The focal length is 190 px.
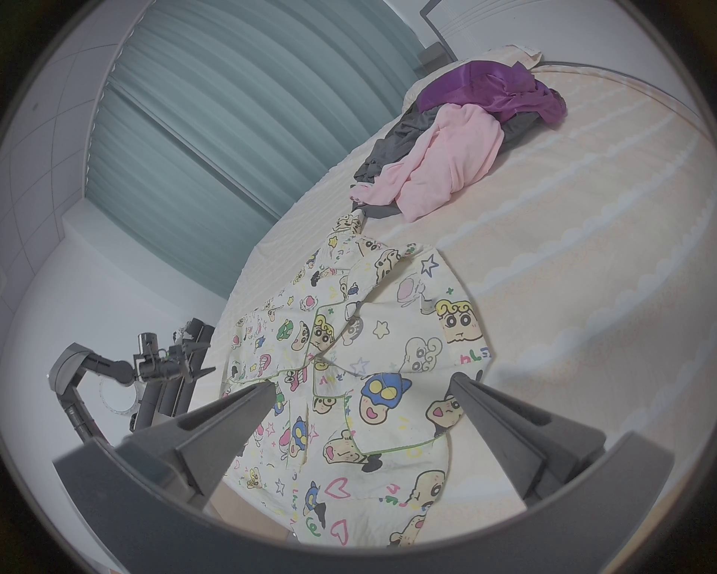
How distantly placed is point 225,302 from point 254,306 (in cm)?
232.1

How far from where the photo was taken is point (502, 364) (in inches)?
4.64

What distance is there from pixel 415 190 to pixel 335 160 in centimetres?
134.9

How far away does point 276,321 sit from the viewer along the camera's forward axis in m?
0.40

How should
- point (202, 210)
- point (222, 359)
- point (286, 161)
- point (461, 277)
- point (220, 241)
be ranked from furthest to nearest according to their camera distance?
point (220, 241) > point (202, 210) > point (286, 161) > point (222, 359) > point (461, 277)

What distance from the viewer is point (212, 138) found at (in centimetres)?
103.9

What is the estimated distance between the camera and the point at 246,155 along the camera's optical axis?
1.19m

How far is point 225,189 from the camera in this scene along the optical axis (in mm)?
1353

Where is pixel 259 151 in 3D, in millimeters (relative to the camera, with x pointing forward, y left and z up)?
(1187, 745, 1040)

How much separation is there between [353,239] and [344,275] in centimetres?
6.2

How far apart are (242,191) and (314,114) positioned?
85.1cm

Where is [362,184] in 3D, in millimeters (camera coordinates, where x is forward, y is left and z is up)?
(392, -10, 225)

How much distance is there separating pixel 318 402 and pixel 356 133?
5.139 feet

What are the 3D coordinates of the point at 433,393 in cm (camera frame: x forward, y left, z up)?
(12.8, -5.7, -7.9)

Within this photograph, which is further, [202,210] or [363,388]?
[202,210]

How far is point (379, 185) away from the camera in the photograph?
1.059 feet

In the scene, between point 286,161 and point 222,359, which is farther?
point 286,161

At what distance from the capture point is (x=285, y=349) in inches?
12.31

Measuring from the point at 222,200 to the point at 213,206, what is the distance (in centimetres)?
11.8

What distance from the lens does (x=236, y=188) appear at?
4.492 feet

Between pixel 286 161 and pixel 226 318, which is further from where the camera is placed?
pixel 286 161

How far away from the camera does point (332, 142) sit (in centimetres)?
120.2

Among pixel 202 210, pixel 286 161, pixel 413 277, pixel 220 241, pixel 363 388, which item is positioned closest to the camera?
pixel 363 388
